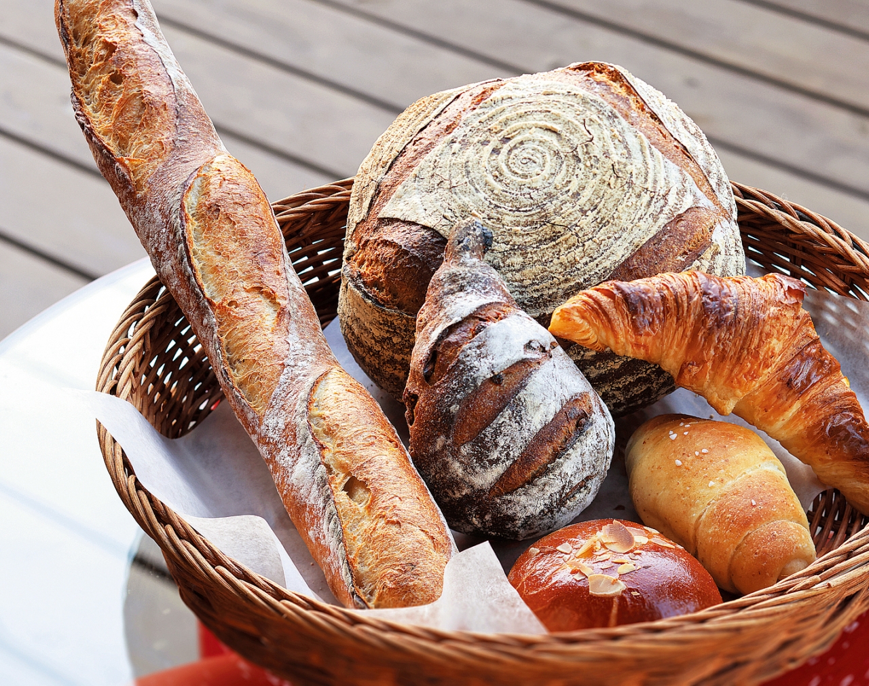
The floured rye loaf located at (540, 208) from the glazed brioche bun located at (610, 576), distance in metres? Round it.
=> approx. 0.19m
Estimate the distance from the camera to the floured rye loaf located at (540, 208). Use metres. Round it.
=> approx. 0.67m
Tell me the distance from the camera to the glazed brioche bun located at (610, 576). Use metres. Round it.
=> approx. 0.58m
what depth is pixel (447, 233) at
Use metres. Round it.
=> approx. 0.67m
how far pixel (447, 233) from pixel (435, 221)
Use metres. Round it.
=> approx. 0.01m
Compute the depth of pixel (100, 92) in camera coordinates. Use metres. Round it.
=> approx. 0.72m
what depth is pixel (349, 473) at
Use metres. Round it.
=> approx. 0.62m
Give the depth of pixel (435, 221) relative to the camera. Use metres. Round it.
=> approx. 0.67m
